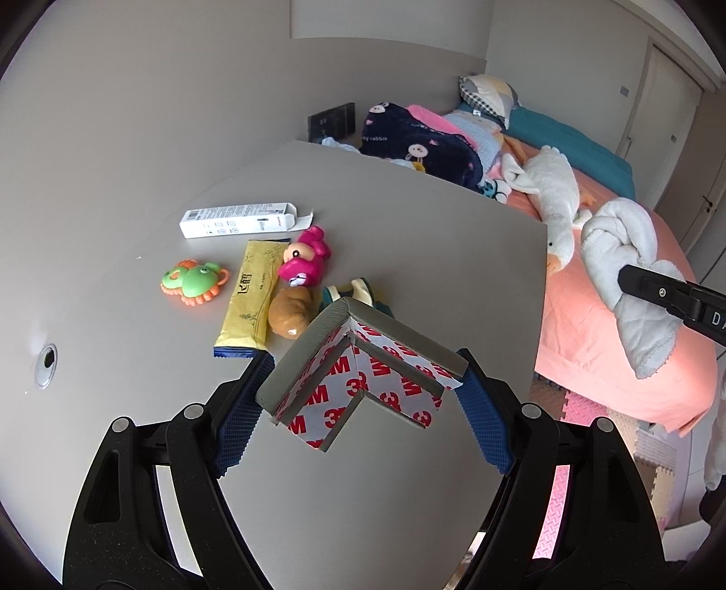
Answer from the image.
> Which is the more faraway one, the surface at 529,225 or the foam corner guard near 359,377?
surface at 529,225
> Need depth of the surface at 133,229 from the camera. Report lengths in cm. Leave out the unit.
28.5
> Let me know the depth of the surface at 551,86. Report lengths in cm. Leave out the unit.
166.0
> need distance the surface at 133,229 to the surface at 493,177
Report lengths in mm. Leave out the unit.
1009
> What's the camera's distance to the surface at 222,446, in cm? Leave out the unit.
6.1
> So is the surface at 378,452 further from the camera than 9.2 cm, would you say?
yes
